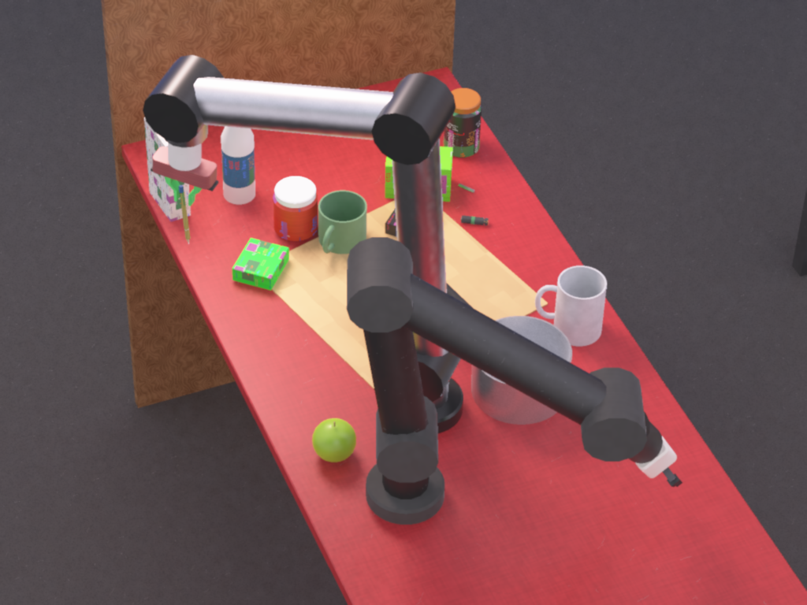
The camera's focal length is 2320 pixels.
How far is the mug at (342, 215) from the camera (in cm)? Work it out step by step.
Physical size ≈ 11.8 cm
Endpoints: (342, 191), (342, 254)
Size in pixels = 254 - 191 = 63 px
Depth = focal length · physical size / size in pixels = 2320 · 11.8 / 63 = 434.5 cm
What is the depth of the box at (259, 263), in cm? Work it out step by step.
Physical size ≈ 8.2 cm
Endpoints: (239, 258), (282, 269)
Size in pixels = √((282 - 239)² + (269 - 258)²) = 44 px
Depth = focal length · physical size / size in pixels = 2320 · 8.2 / 44 = 432.4 cm
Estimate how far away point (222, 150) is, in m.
4.251
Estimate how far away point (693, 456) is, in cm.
388.5
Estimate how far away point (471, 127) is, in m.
4.376
